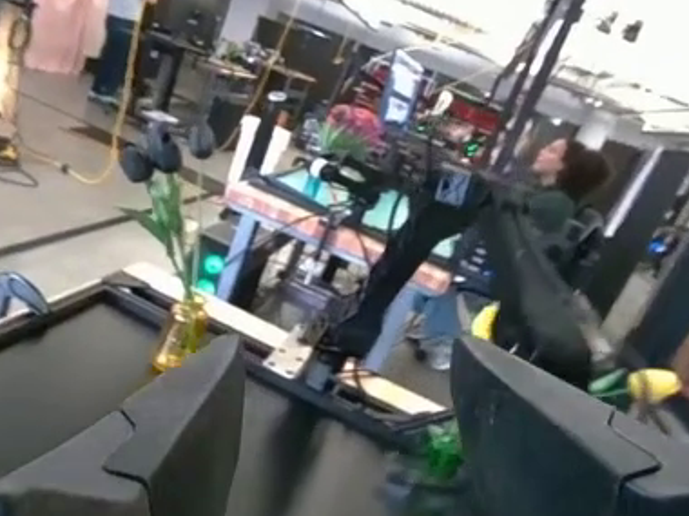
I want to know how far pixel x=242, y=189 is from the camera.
Somewhere near 1952 mm.
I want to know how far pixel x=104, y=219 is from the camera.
Somewhere near 3485 mm.
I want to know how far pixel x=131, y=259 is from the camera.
Somewhere near 3129 mm.
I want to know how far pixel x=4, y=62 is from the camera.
Somewhere near 3974 mm.
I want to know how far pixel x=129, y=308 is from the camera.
Somewhere near 900 mm.
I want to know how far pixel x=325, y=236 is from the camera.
Somewhere near 1900 mm.
